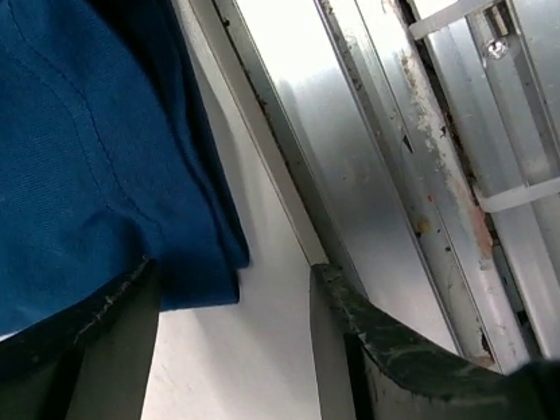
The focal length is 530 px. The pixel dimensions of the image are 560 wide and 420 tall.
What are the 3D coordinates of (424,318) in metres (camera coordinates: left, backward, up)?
(-0.044, -0.163, -0.033)

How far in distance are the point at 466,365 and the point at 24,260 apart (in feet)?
0.436

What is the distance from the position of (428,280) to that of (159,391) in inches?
3.80

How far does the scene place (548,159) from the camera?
0.133 m

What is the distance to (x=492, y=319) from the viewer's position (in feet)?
0.524

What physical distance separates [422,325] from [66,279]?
0.110 m

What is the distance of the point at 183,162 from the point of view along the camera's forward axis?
0.143 metres

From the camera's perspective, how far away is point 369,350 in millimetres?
86

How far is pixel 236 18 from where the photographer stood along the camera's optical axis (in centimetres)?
14.3

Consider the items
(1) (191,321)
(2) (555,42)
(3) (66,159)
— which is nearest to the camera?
(2) (555,42)

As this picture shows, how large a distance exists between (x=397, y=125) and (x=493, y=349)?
7.5cm

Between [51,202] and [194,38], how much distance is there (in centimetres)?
6.3

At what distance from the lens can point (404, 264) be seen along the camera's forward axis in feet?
0.524

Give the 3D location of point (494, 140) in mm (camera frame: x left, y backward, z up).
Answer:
(-54, -135, 17)

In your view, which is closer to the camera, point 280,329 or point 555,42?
point 555,42

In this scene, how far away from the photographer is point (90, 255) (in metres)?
0.153

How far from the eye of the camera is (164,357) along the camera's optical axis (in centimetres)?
17.3

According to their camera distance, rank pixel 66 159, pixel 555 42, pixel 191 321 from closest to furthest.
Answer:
pixel 555 42
pixel 66 159
pixel 191 321

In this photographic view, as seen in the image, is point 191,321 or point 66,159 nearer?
point 66,159

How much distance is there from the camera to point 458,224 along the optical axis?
0.504 ft

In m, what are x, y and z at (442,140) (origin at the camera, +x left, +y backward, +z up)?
(-0.045, -0.148, 0.019)
